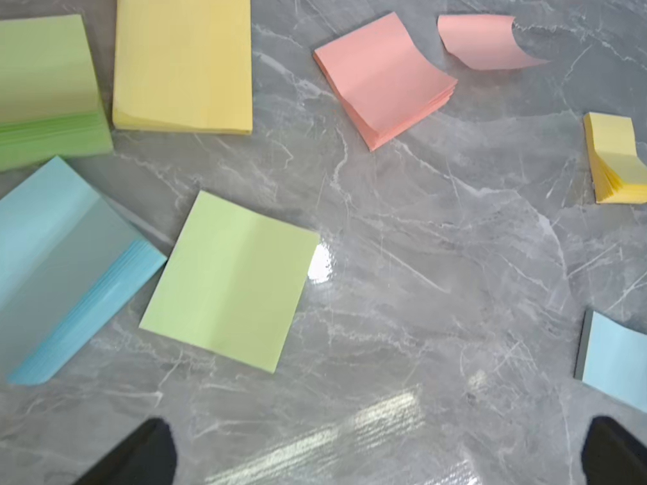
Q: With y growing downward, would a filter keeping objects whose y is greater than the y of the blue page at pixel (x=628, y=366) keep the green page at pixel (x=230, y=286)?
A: no
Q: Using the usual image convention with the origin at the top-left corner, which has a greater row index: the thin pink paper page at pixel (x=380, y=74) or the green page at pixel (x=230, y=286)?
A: the green page
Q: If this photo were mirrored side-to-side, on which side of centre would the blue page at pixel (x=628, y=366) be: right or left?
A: left
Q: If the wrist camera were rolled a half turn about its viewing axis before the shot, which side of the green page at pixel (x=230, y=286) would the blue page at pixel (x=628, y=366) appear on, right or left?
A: left
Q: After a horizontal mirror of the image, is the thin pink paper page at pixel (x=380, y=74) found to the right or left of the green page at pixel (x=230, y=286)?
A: left
